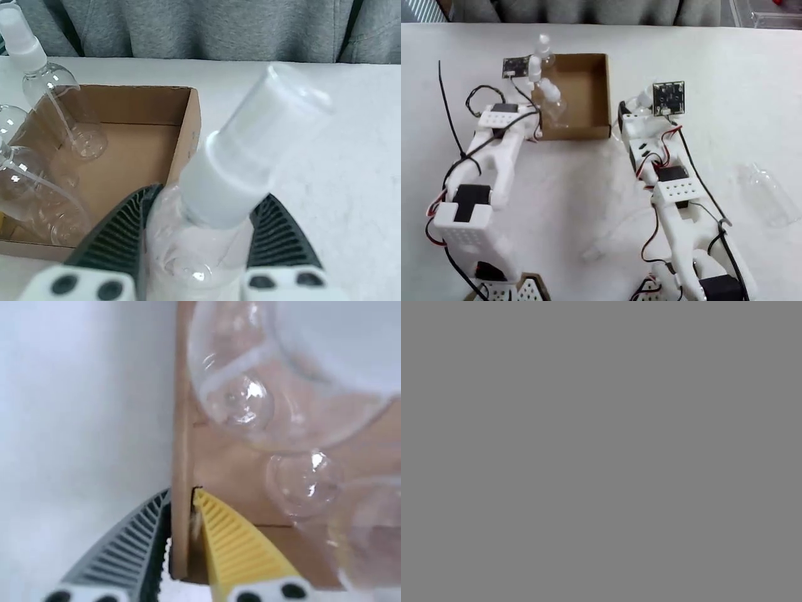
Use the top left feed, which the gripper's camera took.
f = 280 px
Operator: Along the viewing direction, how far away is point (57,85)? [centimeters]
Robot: 24.6 cm
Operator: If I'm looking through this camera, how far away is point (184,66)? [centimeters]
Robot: 41.0 cm
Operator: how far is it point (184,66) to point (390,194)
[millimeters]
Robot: 299 mm
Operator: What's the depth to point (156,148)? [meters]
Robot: 0.309 m
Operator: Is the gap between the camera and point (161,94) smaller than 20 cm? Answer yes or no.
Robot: No
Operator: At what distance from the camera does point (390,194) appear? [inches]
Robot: 9.7 in
